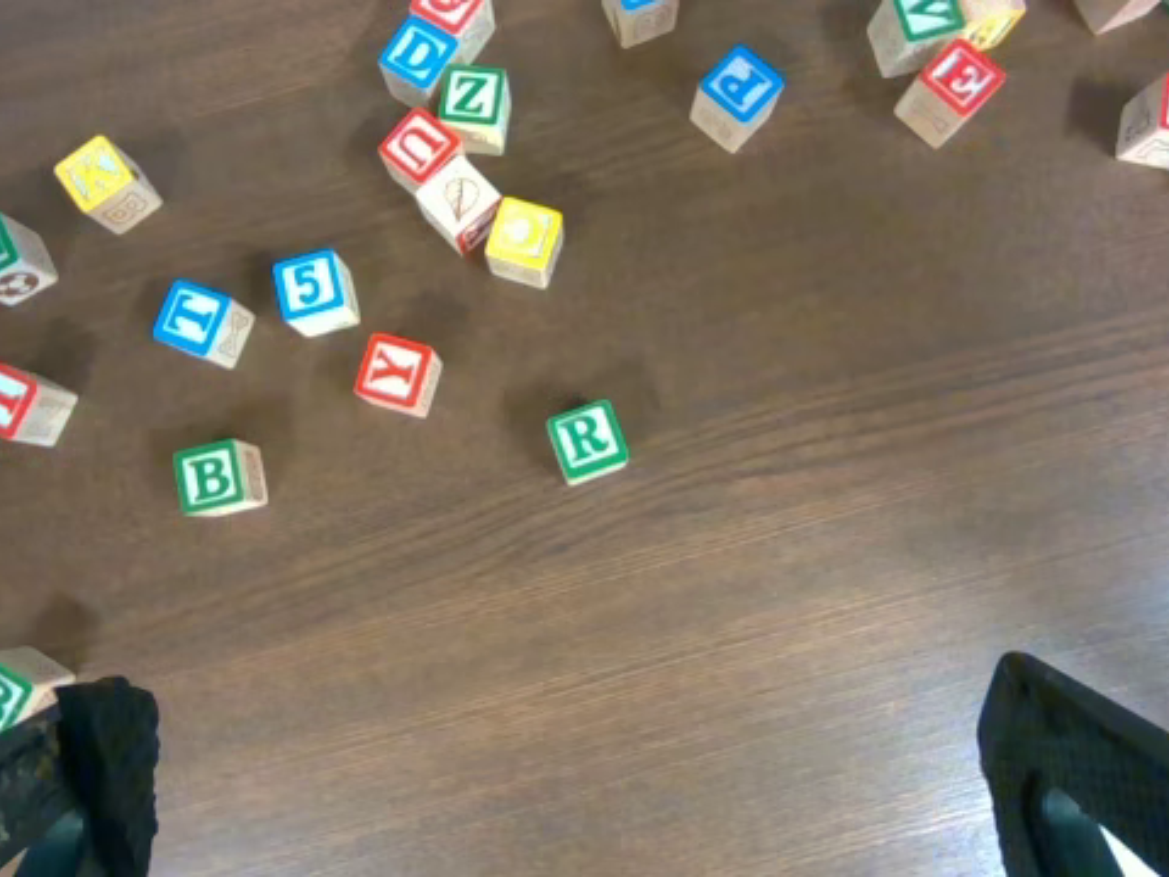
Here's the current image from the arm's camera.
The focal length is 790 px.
To reach the yellow-faced cube near [524, 247], does the blue-faced cube near [741, 88] need to go left or right, judging by the image?
=> left
Image question: is the blue-faced cube near [741, 88] up or down from the yellow-faced cube near [524, 247]?
=> up
With the gripper fingers opening to 70 mm, is the yellow-faced cube near [524, 247] narrow enough to fit between them? Answer yes or no.
=> yes
